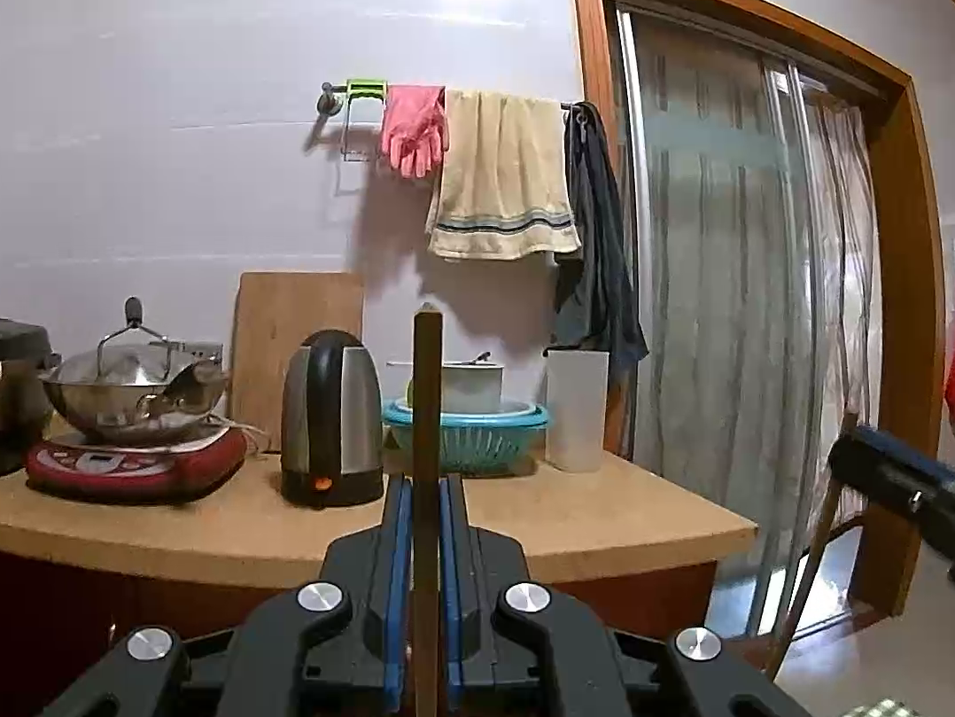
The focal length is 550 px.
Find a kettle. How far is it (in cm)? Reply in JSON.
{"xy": [329, 434], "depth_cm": 69.2}
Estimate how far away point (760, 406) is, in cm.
148.4
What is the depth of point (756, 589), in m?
1.426
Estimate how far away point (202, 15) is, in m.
1.041
